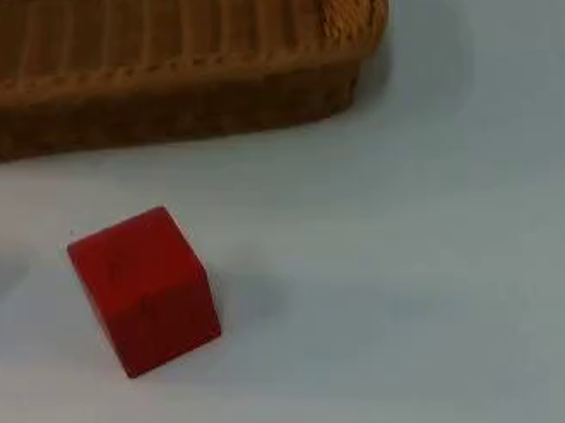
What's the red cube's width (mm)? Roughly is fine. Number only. 49
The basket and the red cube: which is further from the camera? basket
